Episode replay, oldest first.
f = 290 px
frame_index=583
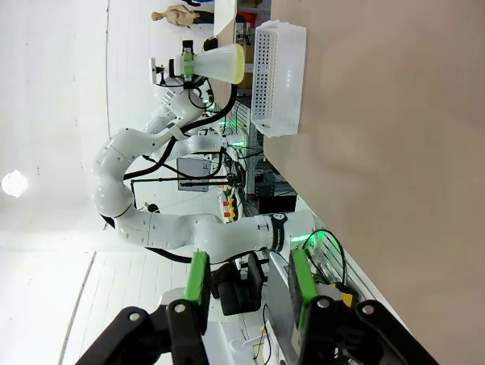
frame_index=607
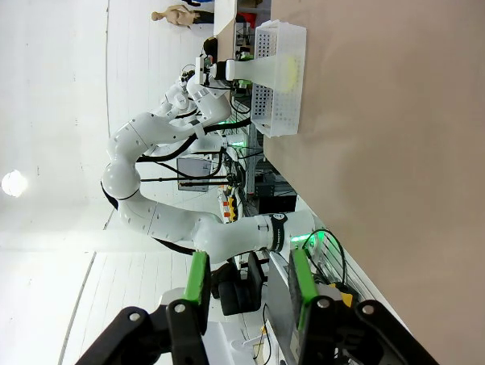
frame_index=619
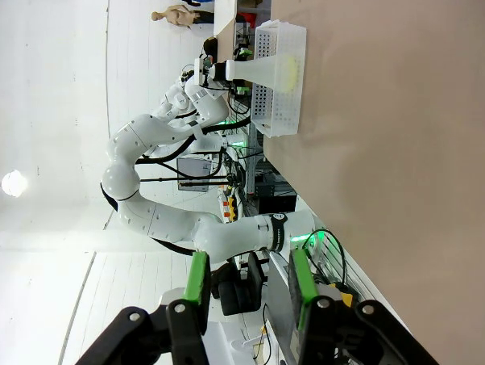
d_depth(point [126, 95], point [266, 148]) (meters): 3.35
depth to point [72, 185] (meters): 4.43
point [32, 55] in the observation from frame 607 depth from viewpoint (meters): 3.58
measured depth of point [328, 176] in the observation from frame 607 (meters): 0.58
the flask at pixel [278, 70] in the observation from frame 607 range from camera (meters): 0.64
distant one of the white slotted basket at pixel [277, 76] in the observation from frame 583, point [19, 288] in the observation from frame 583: point [19, 288] in the observation from frame 583
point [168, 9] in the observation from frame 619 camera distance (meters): 4.12
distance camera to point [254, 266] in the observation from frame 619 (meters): 2.99
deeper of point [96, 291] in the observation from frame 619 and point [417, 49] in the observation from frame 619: point [96, 291] in the observation from frame 619
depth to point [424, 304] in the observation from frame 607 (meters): 0.30
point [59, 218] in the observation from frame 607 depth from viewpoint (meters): 4.01
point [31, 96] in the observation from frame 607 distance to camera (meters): 3.77
